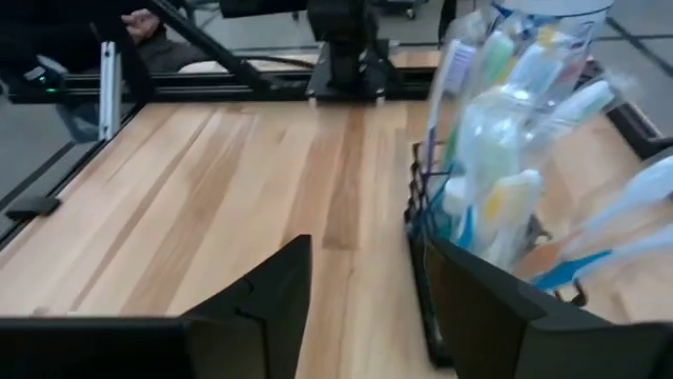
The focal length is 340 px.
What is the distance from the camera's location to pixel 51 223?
40.4 cm

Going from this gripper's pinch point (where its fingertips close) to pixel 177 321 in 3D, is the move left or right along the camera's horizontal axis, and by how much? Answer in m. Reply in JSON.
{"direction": "left", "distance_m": 0.028}

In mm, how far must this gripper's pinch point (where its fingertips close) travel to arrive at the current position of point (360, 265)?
226

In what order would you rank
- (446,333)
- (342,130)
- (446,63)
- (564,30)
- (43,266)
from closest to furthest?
(446,333) < (446,63) < (564,30) < (43,266) < (342,130)

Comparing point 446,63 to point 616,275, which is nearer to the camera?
point 446,63

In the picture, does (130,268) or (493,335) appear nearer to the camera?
(493,335)

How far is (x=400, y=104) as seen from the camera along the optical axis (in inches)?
20.67

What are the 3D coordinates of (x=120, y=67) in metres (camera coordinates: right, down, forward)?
(-0.345, -0.196, 0.540)

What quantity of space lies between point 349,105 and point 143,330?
1.716 ft

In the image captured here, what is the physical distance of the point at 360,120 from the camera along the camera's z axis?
504 mm

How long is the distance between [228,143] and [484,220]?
1.328 ft

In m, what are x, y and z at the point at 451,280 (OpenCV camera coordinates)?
(0.029, 0.022, 0.084)

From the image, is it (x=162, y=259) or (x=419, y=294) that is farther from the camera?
(x=162, y=259)

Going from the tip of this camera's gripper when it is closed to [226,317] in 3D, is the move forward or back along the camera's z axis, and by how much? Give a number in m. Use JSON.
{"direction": "back", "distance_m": 0.050}

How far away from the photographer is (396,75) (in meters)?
0.54

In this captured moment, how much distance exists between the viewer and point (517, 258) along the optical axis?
0.18 m

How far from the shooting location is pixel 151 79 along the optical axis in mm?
584

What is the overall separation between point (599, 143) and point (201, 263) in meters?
0.49

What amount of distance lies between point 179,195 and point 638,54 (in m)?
3.27

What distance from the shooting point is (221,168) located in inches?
17.77

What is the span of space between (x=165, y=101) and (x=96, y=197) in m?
0.23

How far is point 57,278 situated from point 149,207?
0.368ft

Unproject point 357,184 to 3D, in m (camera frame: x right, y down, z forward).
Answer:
(0.025, -0.007, 0.408)

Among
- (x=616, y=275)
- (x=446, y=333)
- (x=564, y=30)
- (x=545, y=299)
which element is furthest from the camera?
(x=564, y=30)

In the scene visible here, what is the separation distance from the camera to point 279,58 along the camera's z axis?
0.66 m

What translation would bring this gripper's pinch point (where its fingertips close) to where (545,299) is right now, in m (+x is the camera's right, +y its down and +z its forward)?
(0.029, 0.002, -0.045)

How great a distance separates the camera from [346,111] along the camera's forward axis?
0.53 metres
